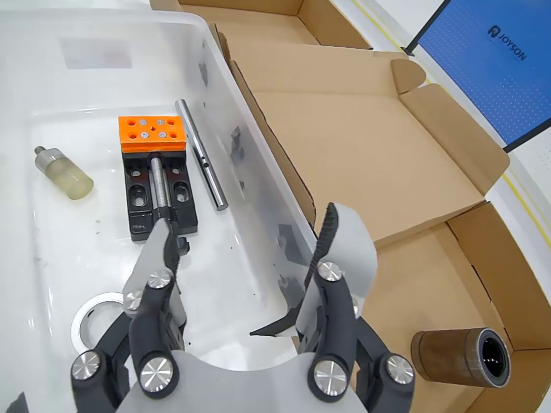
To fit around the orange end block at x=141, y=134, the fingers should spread 3.3 centimeters.
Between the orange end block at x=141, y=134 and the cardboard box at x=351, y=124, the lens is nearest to the orange end block.
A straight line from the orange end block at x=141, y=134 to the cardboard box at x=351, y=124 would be 24.5 centimeters long.
